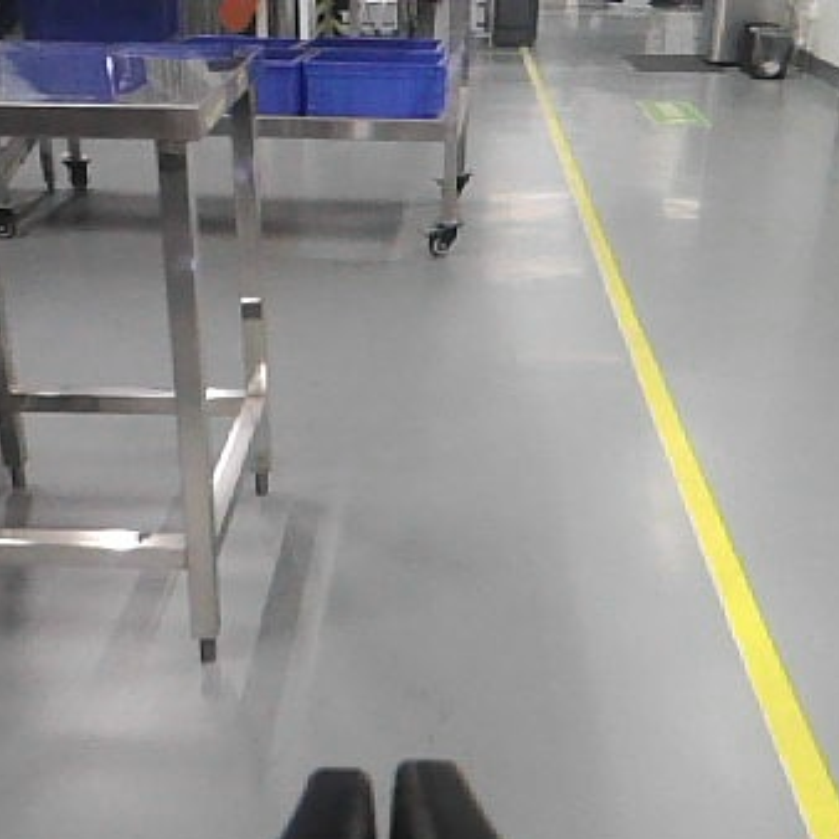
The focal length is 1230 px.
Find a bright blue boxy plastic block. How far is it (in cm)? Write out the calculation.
Location: (398, 85)
Endpoints: (305, 80), (444, 85)
Size in the image = √((444 - 305)² + (85 - 80)²) = 139 px
True size ≈ 41.4 cm
Distance from the camera = focal length × true size / size in the image = 1230 × 41.4 / 139 = 366.3 cm
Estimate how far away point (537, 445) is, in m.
2.497
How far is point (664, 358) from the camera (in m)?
2.951
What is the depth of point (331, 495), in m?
2.283
